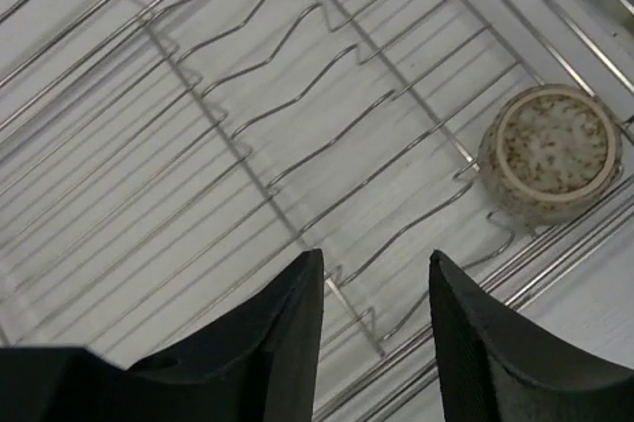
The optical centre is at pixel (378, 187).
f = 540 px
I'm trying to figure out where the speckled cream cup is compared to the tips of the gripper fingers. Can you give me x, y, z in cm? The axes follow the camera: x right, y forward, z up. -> (8.8, 11.9, 3.6)
